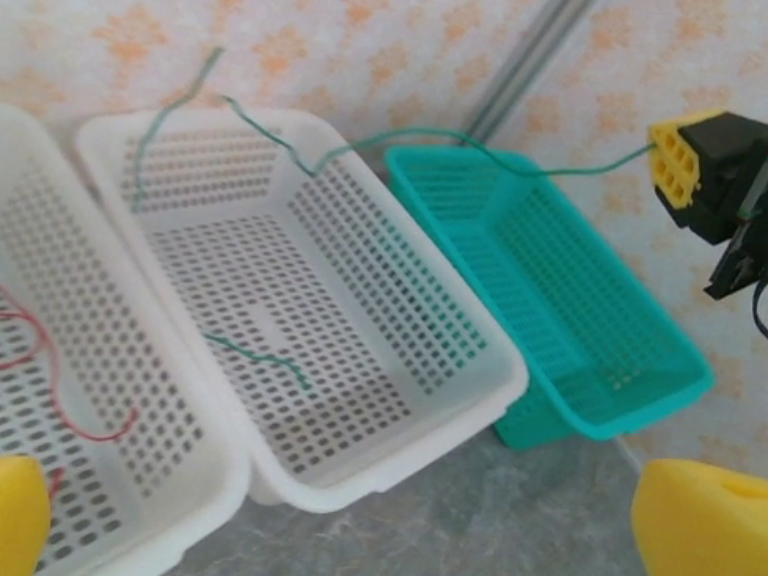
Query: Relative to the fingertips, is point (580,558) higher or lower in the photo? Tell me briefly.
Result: Point (580,558) is lower in the photo.
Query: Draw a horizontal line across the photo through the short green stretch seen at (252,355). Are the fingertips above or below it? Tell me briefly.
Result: The fingertips appear below the short green stretch seen at (252,355) in the photo.
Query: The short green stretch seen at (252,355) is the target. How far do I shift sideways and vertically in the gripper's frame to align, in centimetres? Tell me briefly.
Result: Go 7.3 cm left and 22.6 cm down.
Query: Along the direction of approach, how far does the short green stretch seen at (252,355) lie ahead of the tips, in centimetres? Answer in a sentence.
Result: The approach-axis offset between the TCP and the short green stretch seen at (252,355) is 36.0 cm.
